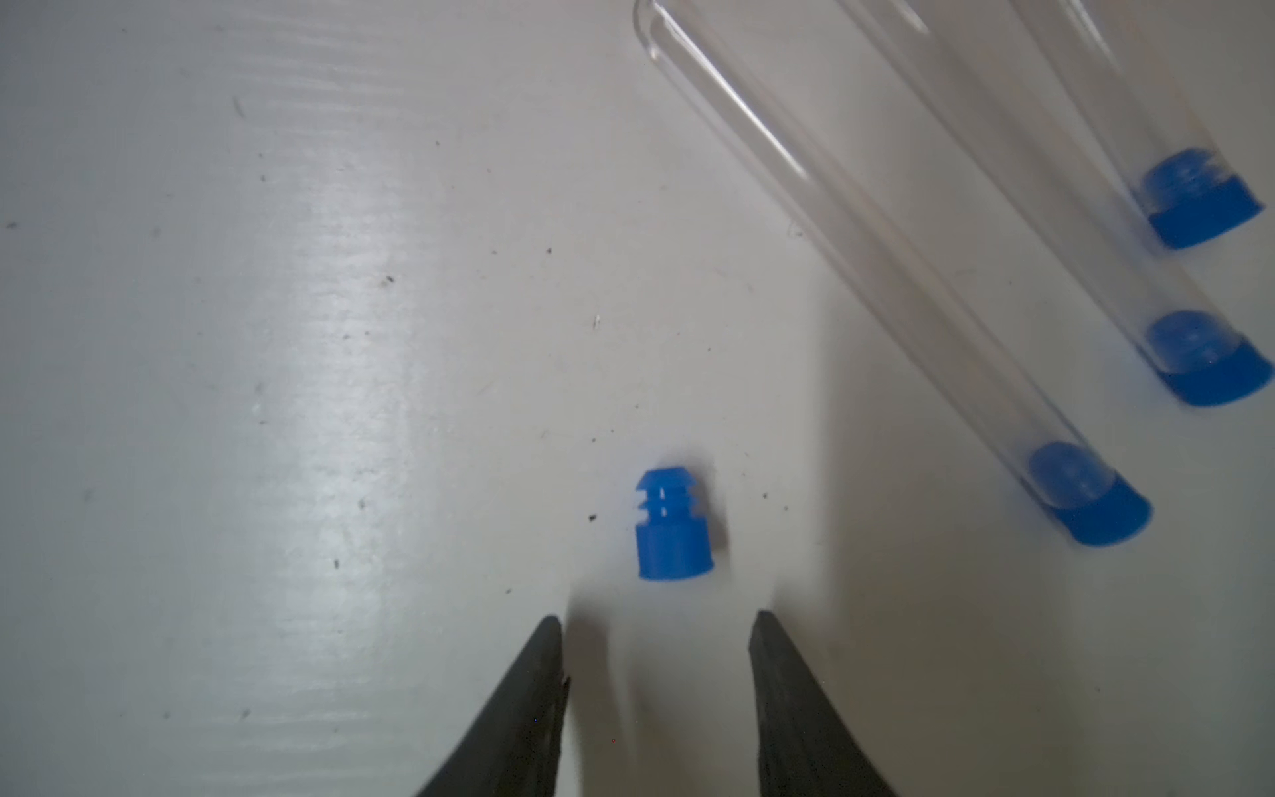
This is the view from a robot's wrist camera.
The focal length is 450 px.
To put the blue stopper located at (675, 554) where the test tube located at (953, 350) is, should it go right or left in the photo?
right

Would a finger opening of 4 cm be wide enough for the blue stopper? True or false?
true

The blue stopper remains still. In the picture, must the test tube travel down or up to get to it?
down

